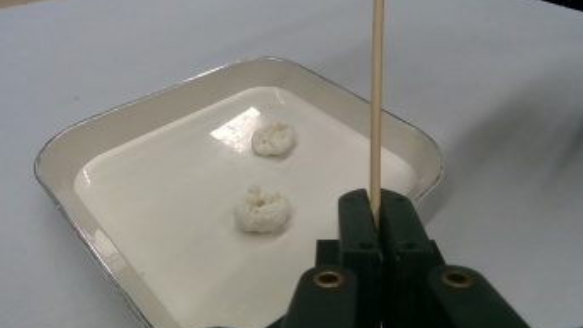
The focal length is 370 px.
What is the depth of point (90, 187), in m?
0.177
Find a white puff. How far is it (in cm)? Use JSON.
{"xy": [262, 211], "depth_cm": 15.8}
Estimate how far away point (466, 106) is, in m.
0.246
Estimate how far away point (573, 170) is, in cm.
20.6
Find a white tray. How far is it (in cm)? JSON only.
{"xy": [147, 170], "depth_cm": 18.7}
